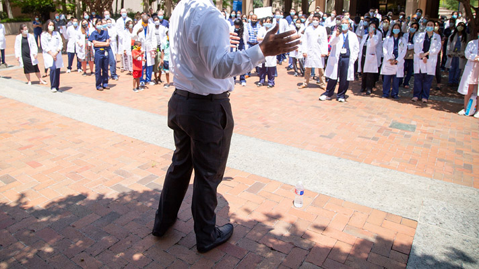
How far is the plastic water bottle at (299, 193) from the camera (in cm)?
387.3
